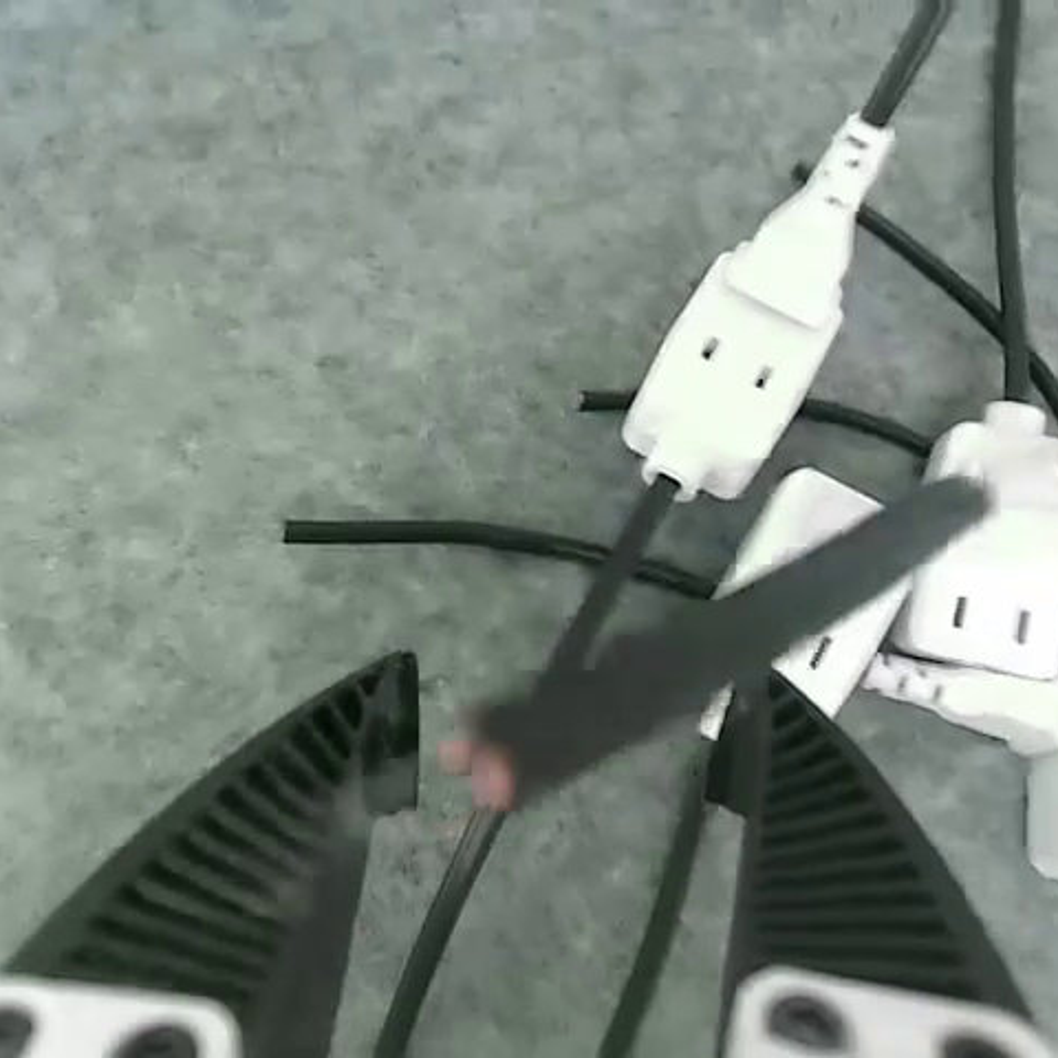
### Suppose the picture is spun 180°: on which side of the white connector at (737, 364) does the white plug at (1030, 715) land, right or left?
left

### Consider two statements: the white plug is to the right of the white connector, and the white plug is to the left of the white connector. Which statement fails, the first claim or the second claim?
the second claim

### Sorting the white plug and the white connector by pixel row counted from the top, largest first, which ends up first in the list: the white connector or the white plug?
the white plug

